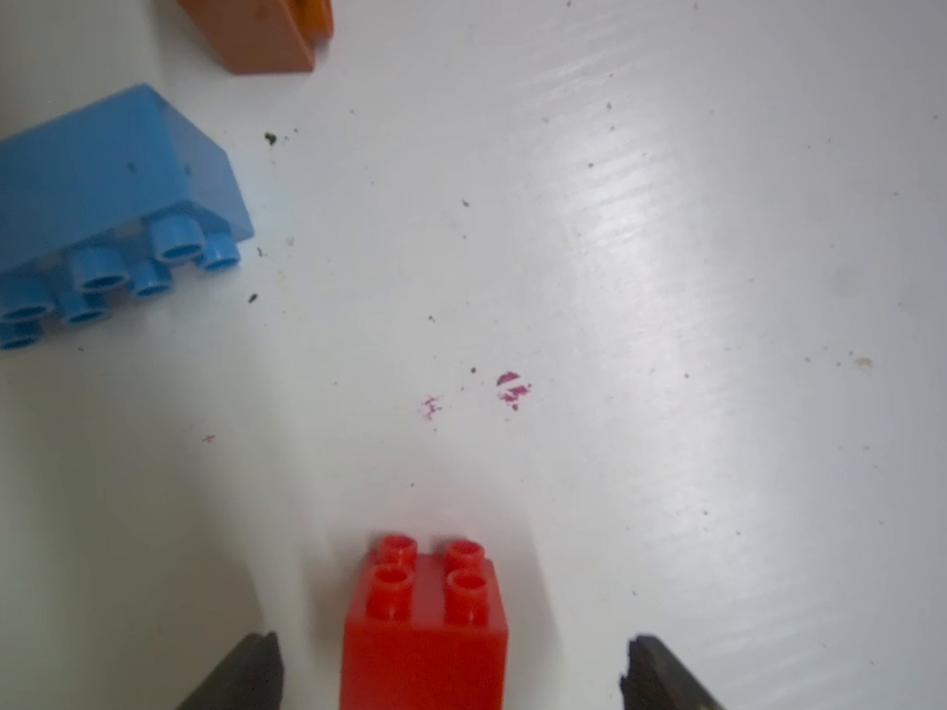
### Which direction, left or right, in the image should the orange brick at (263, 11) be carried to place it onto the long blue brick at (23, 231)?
Left.

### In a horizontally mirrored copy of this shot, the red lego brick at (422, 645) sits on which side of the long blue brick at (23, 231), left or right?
Left.

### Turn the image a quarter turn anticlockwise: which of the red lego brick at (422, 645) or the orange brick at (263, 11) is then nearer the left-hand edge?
The orange brick.

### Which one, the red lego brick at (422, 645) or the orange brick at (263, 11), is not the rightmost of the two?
The orange brick.

